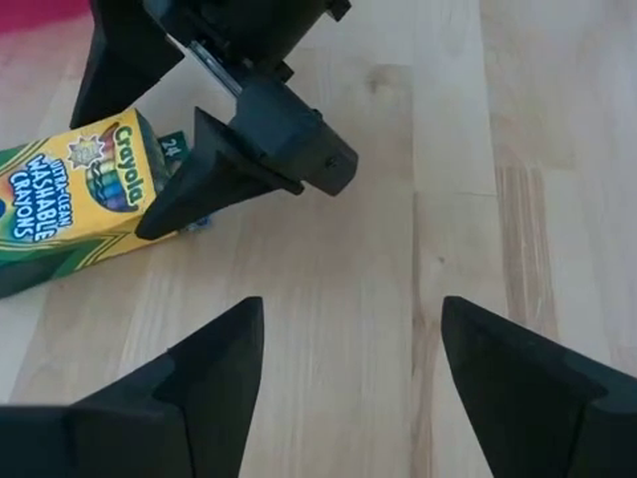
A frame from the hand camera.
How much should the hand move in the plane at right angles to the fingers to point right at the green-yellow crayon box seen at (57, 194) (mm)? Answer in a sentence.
Move the gripper 143 mm left and 4 mm up.
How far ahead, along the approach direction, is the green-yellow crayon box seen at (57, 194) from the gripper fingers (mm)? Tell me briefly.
Still 116 mm.
